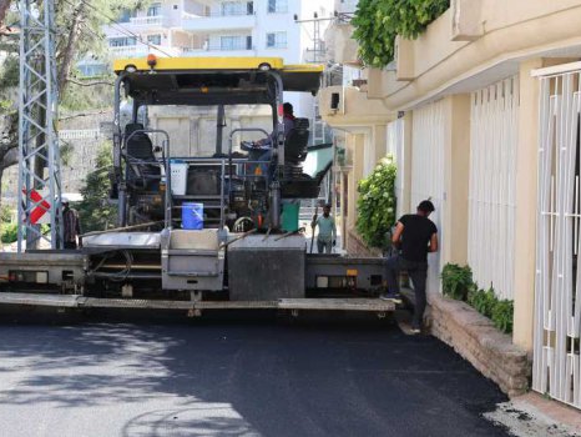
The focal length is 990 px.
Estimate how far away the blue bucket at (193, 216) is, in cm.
1221.1
